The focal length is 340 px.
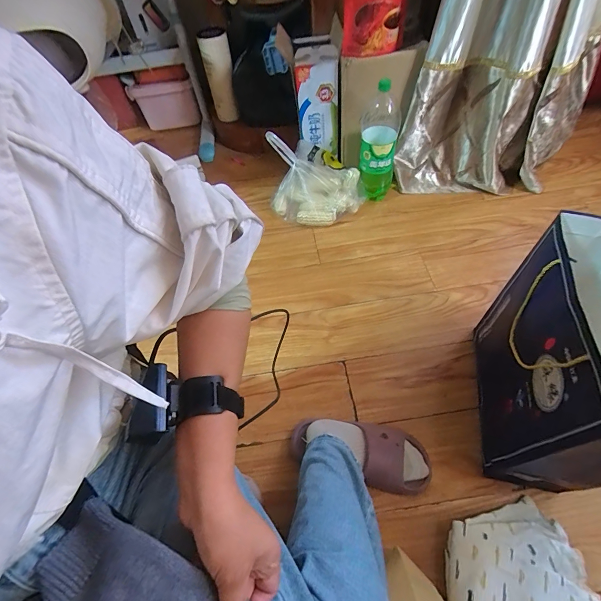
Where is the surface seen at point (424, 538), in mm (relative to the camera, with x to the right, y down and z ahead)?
(214, 410, 584)

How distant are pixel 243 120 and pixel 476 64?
783mm

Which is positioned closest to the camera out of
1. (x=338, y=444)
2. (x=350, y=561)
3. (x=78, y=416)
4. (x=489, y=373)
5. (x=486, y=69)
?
(x=78, y=416)

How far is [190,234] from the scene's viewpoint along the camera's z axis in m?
0.252

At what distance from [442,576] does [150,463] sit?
0.504m

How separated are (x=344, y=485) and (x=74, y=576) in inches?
13.57

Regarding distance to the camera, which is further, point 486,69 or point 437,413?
point 486,69

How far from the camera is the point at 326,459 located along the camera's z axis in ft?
1.807

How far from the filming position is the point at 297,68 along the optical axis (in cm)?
90.0

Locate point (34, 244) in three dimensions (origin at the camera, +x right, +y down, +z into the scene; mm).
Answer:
(-127, -27, 163)

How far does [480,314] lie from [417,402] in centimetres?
27.5

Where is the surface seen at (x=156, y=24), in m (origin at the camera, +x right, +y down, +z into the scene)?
(-0.506, -0.972, 1.193)

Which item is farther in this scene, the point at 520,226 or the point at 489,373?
the point at 520,226

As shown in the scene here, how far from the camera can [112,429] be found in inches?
12.70

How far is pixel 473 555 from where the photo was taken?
51.9 centimetres

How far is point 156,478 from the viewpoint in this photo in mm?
348

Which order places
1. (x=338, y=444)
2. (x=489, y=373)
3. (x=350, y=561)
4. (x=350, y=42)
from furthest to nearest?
(x=350, y=42)
(x=489, y=373)
(x=338, y=444)
(x=350, y=561)

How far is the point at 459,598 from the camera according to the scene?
19.58 inches

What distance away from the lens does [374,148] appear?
2.994 ft

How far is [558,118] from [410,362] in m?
0.726

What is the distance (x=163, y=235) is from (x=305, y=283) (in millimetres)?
650

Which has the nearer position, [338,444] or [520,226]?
[338,444]

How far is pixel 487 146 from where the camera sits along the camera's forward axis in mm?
940
